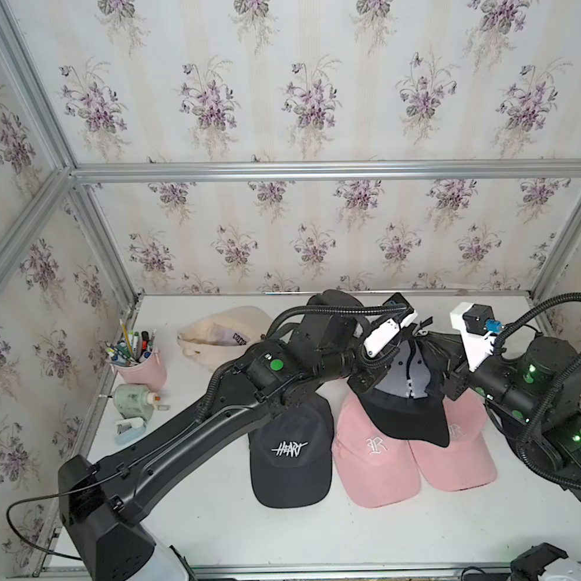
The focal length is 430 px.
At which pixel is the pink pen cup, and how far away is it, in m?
(134, 356), 0.991 m
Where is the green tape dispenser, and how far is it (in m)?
(132, 401), 0.925 m
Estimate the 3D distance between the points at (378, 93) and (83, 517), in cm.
89.3
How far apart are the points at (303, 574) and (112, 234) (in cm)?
92.3
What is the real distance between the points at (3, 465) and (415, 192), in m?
1.044
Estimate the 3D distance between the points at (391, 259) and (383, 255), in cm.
3.0
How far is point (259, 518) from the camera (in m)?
0.850
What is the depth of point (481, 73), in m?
0.854
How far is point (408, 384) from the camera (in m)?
0.823
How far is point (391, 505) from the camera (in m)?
0.825
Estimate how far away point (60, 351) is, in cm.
96.4
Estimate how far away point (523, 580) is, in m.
0.664
